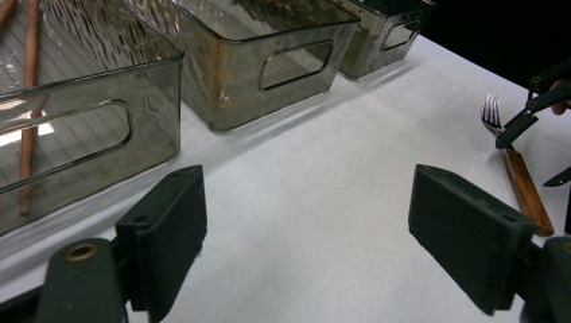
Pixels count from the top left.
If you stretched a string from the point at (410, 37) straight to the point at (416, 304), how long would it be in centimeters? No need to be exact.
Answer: 34
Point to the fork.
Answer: (516, 176)
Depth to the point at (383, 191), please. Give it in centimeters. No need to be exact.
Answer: 23
